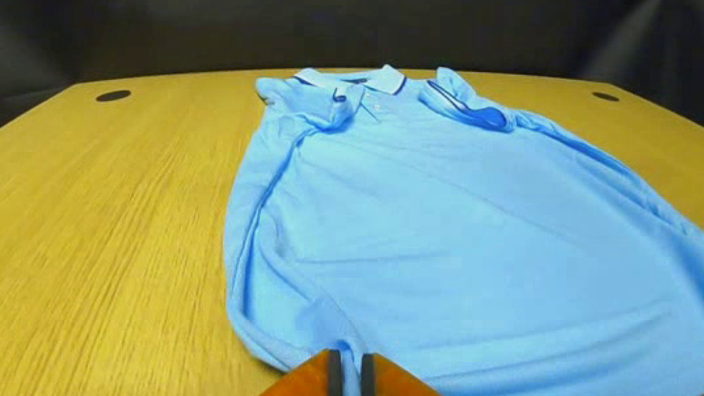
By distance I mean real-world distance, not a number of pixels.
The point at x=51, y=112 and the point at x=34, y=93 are 19.7 cm apart.
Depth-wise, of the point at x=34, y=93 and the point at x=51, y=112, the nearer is the point at x=51, y=112.
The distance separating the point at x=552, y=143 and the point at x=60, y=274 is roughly 42.4 cm.
